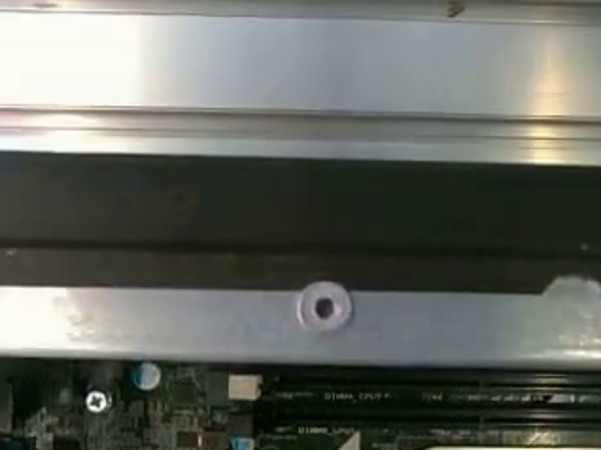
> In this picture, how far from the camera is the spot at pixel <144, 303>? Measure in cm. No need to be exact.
It's roughly 7 cm from the lens.
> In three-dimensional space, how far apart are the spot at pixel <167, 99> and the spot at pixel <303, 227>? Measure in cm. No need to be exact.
About 18 cm apart.
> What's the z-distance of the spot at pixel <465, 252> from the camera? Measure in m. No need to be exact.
Close to 0.07 m.
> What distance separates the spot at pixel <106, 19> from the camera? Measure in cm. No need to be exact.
Approximately 24 cm.
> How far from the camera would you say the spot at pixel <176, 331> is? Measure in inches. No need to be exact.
It's about 3 in away.
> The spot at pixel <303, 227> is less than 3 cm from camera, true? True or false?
false
